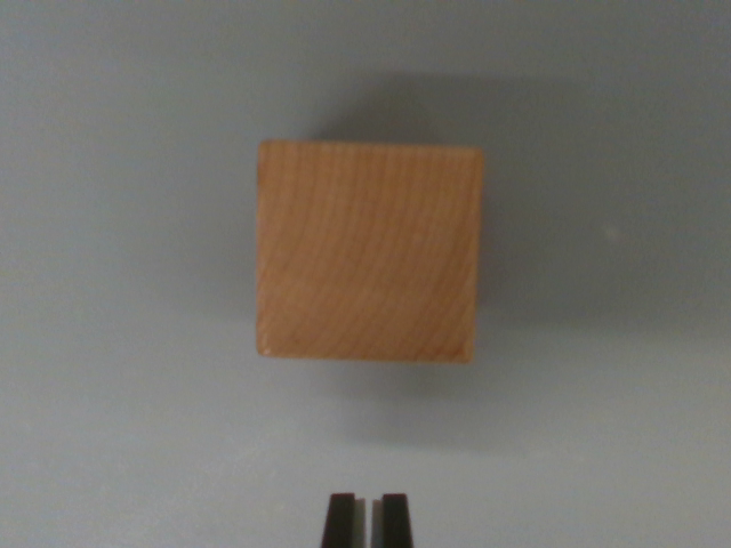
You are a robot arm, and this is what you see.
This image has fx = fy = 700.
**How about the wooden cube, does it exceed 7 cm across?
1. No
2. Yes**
1

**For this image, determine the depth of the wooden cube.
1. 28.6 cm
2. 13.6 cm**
2

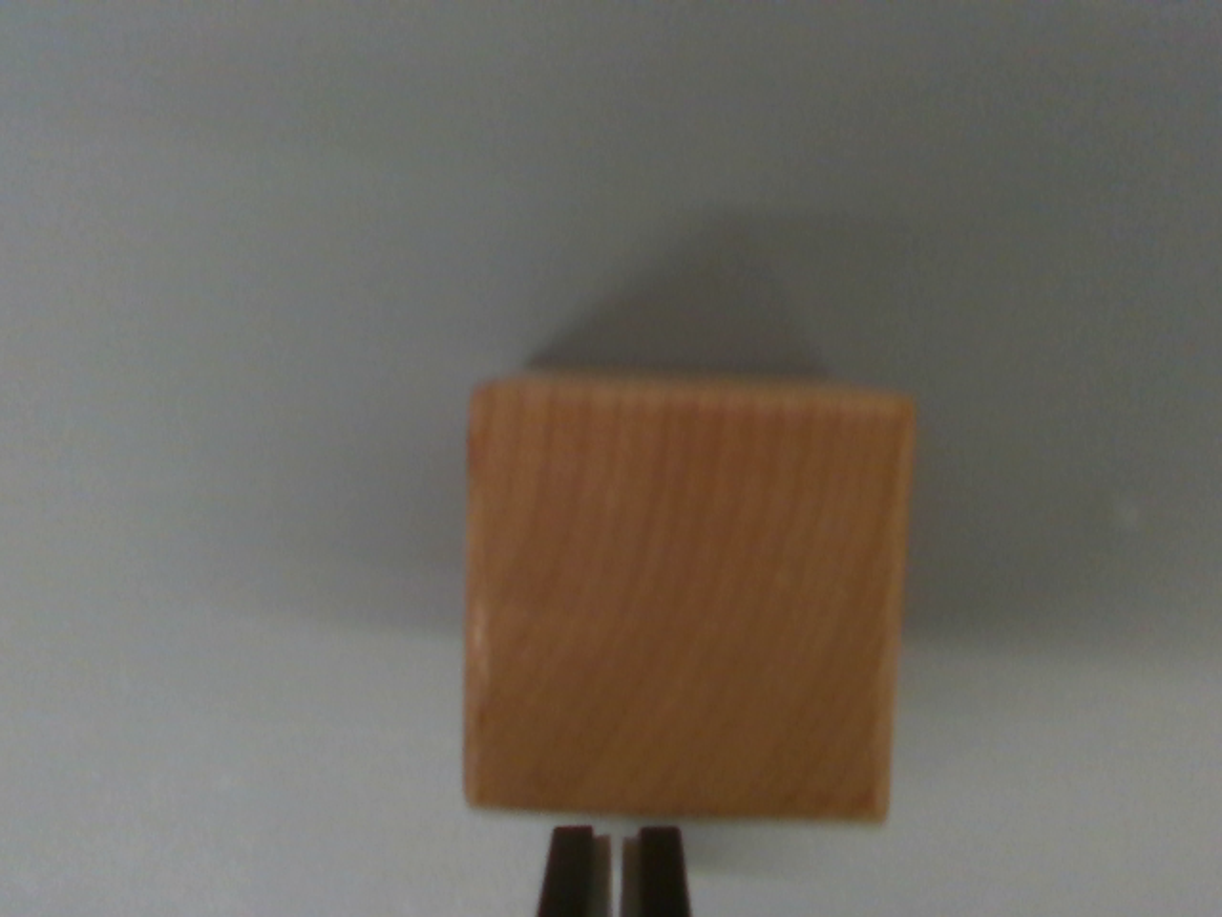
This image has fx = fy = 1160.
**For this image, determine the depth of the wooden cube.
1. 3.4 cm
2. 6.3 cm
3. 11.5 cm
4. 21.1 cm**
3

